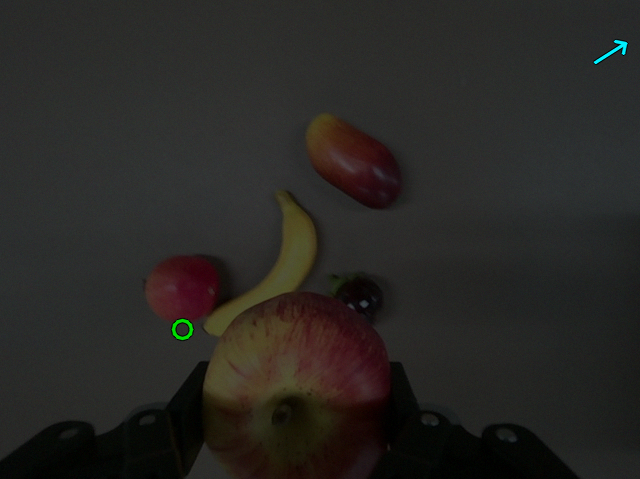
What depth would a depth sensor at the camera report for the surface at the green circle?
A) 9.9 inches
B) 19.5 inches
B
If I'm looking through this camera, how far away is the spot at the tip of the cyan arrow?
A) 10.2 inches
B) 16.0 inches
B
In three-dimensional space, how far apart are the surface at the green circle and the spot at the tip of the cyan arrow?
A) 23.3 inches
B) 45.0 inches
A
